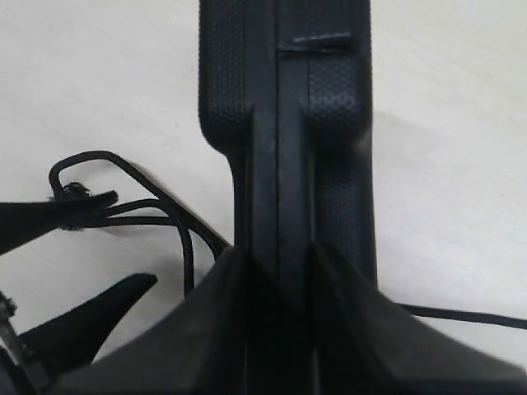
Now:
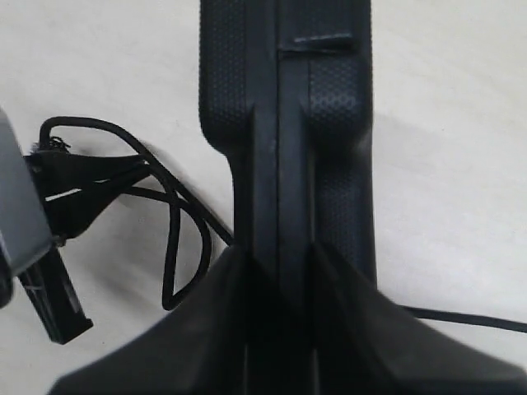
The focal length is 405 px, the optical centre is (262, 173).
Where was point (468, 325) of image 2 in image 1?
[470, 323]
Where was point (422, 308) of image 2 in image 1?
[423, 306]
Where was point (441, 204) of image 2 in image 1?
[442, 202]
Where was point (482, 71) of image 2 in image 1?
[481, 68]
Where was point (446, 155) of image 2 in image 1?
[446, 153]
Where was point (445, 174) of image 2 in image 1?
[445, 171]
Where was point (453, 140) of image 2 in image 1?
[452, 137]
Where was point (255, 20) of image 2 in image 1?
[251, 23]
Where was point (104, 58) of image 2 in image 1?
[102, 60]
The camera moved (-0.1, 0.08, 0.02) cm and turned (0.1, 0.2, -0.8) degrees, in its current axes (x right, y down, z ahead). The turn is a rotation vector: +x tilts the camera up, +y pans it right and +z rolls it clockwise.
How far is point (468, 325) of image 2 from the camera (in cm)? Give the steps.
Match in image 1: (470, 323)
Lens distortion: small
Corrected for the turn = (470, 323) rotated by (-0.1, -0.2, 0.8) degrees = (466, 326)
Disparity in x = 466 − 468 = -2 px, too small to triangulate
Estimated depth ≈ 30.5 cm
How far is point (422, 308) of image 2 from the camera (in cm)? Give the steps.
Match in image 1: (423, 306)
Lens distortion: small
Corrected for the turn = (423, 306) rotated by (-0.1, -0.2, 0.8) degrees = (420, 309)
Disparity in x = 420 − 422 = -2 px, too small to triangulate
Estimated depth ≈ 31.1 cm
